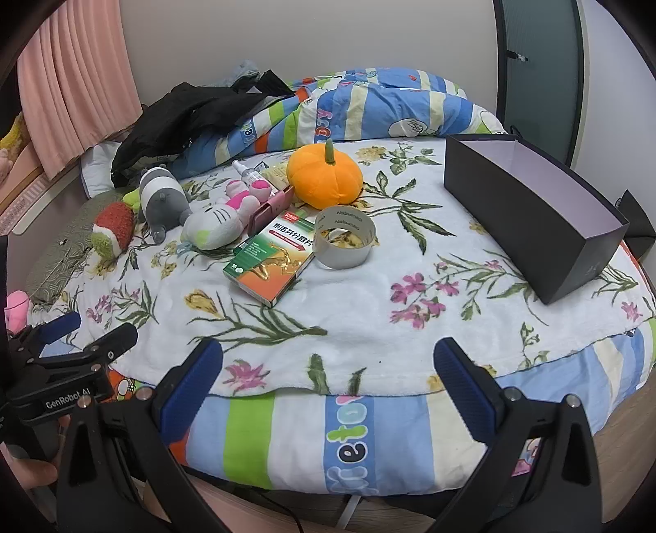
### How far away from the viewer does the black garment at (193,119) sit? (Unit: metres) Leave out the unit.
0.586

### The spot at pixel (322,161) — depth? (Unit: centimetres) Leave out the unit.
41.8

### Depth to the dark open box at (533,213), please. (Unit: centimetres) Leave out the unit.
23.3

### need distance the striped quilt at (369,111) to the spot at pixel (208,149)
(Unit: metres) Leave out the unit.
0.513

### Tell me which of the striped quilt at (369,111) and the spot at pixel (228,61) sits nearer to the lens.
striped quilt at (369,111)

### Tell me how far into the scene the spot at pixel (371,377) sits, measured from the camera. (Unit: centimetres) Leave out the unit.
23.1

